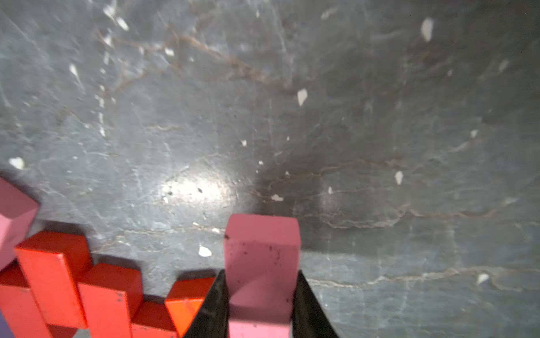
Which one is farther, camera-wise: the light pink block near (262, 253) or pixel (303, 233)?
Pixel (303, 233), I'd say.
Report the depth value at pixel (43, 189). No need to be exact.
It's 11 cm away.
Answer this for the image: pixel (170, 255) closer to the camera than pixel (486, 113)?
No.
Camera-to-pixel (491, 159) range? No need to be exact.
Depth: 9 cm.
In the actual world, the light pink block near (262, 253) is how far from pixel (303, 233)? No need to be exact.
Roughly 4 cm.
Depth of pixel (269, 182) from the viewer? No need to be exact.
Roughly 10 cm.
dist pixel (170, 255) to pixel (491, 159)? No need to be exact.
~17 cm
